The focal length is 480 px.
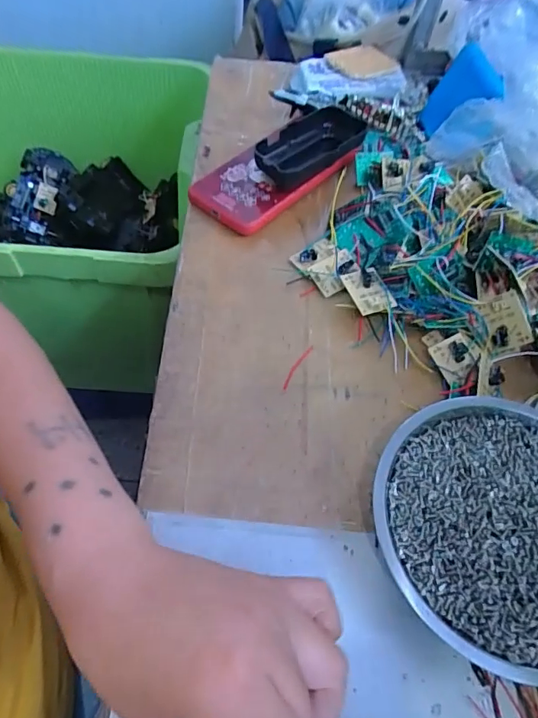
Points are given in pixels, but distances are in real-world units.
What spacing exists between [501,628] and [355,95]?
484mm

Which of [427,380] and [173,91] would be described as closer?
[427,380]

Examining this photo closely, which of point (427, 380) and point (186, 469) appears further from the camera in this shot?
point (427, 380)

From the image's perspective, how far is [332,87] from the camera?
0.516 m

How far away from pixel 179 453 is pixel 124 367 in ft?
1.065

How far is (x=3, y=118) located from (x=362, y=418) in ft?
2.425

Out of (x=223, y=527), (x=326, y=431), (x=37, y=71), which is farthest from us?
(x=37, y=71)

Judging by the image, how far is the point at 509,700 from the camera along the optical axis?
0.832 feet

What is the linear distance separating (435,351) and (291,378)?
0.349 ft

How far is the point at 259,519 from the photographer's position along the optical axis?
11.37 inches

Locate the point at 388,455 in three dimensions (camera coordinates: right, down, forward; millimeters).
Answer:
(68, 55, 276)

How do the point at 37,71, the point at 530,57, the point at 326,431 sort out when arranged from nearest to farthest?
the point at 326,431, the point at 530,57, the point at 37,71

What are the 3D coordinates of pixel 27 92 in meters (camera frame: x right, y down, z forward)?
(-0.353, -0.388, 0.691)

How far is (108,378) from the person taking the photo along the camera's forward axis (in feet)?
2.029

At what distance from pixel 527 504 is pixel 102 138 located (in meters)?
0.754

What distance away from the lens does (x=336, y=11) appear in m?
0.576

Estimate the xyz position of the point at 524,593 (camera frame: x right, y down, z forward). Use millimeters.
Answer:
(129, 119, 246)

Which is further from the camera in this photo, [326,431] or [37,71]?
[37,71]

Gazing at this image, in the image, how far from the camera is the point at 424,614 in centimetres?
23.6

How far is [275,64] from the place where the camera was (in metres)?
0.579

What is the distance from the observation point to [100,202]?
755 millimetres

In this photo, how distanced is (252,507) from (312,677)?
109mm

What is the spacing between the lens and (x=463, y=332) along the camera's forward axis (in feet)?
1.208
